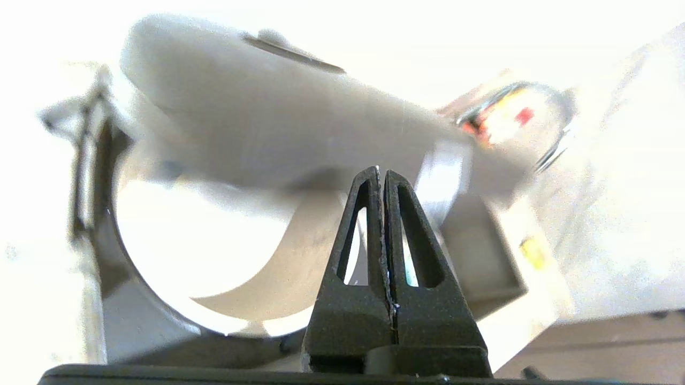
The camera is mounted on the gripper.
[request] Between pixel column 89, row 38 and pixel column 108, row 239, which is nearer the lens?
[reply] Looks like pixel column 108, row 239.
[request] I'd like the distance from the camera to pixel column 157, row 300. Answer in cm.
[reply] Estimated at 27.5 centimeters.
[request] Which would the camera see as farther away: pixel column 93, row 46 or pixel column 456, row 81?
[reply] Pixel column 456, row 81 is deeper.
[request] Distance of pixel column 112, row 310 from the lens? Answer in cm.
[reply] 25.9 centimeters from the camera.
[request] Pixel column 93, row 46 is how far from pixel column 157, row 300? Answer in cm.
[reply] Looks like 31.5 centimeters.
